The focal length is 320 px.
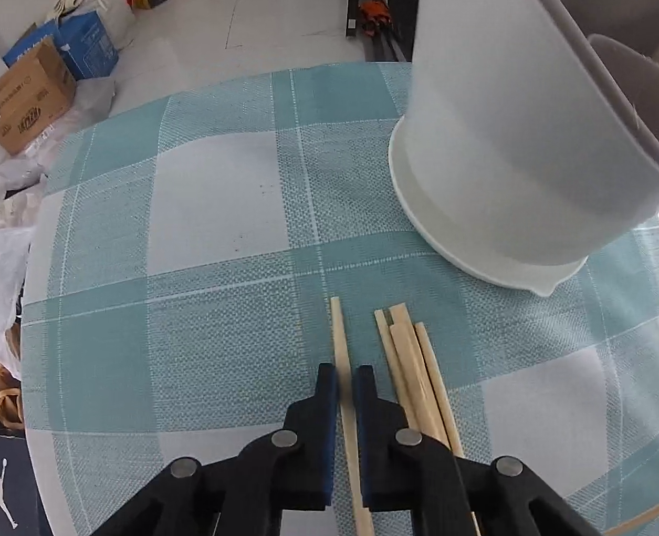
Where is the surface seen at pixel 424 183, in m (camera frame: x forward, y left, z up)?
(0.118, -0.036, 0.033)

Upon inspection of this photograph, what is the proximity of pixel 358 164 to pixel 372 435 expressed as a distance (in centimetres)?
12.6

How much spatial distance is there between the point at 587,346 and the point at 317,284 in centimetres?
14.1

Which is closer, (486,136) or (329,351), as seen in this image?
(486,136)

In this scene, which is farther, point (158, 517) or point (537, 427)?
point (537, 427)

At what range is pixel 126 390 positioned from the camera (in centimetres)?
11.9

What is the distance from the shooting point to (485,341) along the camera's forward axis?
0.416 feet

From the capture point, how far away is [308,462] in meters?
0.067

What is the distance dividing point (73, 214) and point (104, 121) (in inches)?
3.08

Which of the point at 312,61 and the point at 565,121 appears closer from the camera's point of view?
the point at 565,121

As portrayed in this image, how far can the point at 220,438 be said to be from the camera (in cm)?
11.4

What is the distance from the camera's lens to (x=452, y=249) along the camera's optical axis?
0.123m

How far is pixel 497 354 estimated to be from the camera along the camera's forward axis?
0.124 meters

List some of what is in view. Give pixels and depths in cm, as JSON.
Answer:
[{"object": "teal checked tablecloth", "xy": [218, 264], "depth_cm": 13.9}, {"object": "white utensil holder", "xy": [528, 148], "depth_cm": 6.3}]

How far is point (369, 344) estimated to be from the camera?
5.02 inches

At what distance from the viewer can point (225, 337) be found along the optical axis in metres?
0.129

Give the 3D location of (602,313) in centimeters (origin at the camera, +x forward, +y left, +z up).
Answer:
(12.8, -14.7, -2.1)
